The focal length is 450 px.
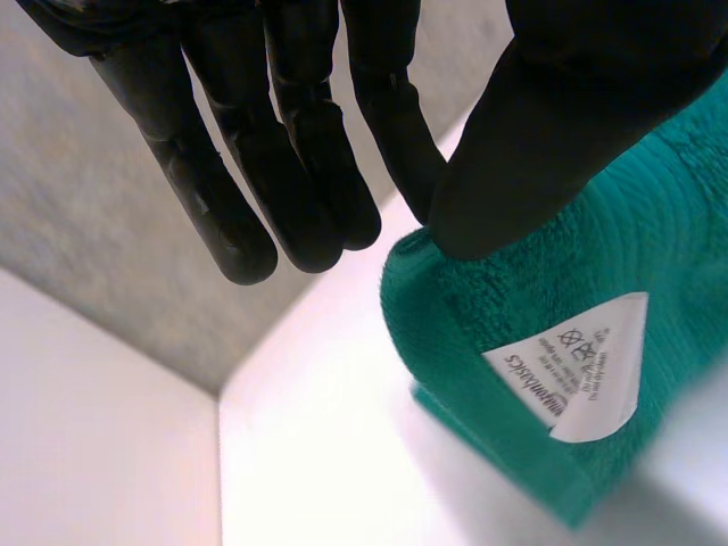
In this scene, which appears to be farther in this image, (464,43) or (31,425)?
(464,43)

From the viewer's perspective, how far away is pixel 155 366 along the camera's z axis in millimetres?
710

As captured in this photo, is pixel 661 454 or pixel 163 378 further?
pixel 163 378

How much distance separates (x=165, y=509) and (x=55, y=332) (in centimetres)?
29.1

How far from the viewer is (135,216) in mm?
660

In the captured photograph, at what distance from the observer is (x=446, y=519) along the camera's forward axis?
0.311 metres

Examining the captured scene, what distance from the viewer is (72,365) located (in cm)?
56.4

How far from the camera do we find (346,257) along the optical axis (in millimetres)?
745

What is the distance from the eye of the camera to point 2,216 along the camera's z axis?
0.607m

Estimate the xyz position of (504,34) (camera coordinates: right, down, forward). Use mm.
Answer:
(238, -415, 758)

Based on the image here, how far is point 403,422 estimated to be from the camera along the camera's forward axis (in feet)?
1.312

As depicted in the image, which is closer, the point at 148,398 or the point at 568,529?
the point at 568,529

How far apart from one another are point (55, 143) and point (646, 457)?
736 mm

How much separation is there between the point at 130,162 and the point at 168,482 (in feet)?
1.433

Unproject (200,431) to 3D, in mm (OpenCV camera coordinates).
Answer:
(-237, 224, 642)

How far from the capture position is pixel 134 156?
63.7 cm

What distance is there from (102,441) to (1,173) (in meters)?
0.390

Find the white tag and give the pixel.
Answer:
(575, 369)
